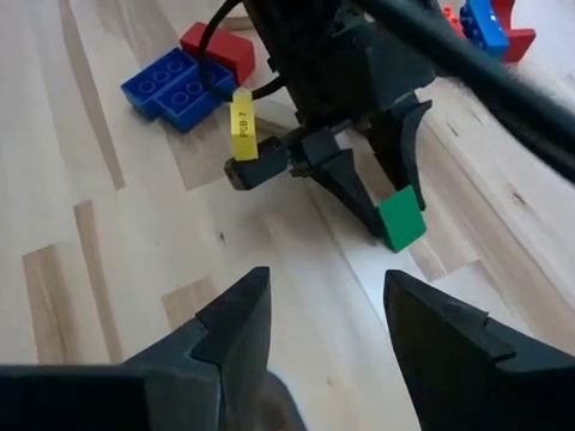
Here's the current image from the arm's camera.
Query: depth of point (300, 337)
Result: 26.2 cm.
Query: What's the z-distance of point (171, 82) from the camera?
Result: 33.7 cm.
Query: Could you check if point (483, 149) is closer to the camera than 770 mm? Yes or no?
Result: Yes.
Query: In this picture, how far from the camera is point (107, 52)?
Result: 38.9 cm.
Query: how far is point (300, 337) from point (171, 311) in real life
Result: 9.1 cm.
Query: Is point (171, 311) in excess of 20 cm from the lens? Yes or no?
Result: Yes.
